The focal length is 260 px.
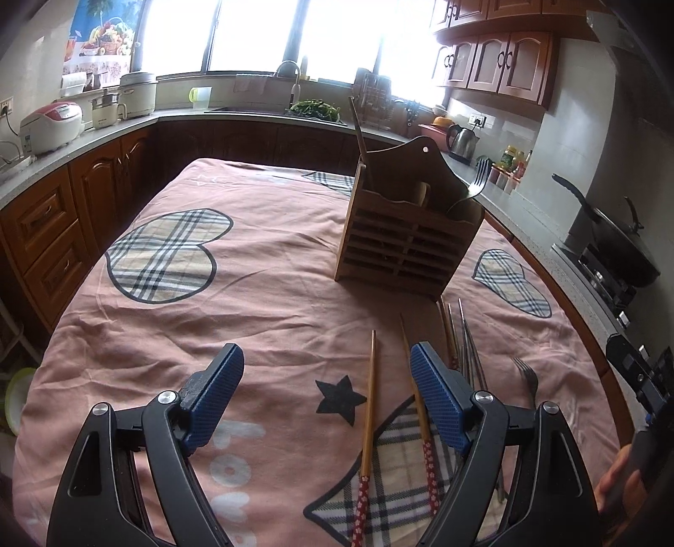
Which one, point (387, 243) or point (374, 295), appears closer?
point (387, 243)

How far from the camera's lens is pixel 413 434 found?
0.585ft

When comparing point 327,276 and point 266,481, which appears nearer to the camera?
point 266,481

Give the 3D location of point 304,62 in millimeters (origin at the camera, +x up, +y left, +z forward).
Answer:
(1487, 139, 1348)

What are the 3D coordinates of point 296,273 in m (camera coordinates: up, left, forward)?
(0.003, 0.033, 0.303)

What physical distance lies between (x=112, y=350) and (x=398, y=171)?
0.35 metres

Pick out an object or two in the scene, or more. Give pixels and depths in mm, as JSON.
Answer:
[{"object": "wooden utensil holder", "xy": [407, 236], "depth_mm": 268}, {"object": "pink tablecloth", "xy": [261, 261], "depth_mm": 306}, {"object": "fork", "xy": [527, 379], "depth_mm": 221}]

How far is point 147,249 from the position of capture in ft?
0.91

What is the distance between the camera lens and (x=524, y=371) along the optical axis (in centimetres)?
23.3

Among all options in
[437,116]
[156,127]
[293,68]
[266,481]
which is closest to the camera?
[266,481]

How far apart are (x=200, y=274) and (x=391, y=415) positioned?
9.40 inches

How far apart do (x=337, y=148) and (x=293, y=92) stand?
58.9 centimetres

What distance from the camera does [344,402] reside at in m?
0.19

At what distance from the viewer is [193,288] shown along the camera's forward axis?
0.25m

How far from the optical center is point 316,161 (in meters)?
1.32

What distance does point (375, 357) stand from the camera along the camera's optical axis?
0.23 m

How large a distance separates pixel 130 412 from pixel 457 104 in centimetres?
233.9

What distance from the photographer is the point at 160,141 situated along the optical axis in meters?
1.11
